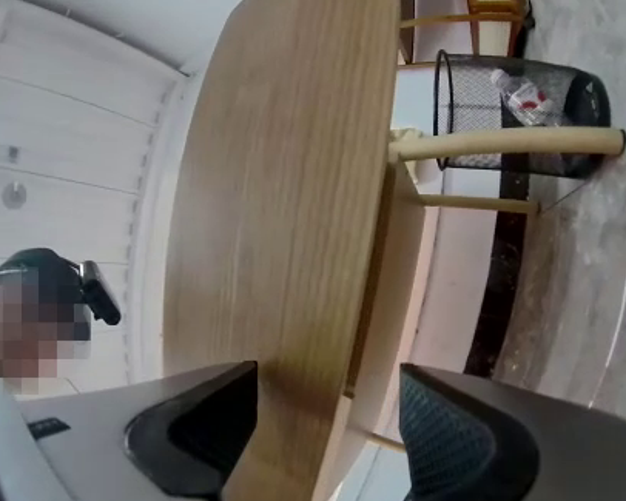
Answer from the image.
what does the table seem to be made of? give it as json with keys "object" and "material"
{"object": "table", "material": "wood"}
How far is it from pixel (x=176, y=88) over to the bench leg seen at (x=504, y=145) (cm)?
290.6 centimetres
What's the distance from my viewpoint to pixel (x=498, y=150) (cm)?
24.9 centimetres
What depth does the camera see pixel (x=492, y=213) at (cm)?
61.5 centimetres
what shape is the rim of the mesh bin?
the rim is round, though it looks like a thin oval from this angle.
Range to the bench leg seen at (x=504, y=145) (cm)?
24.0 centimetres
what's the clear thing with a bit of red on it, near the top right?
a plastic bottle
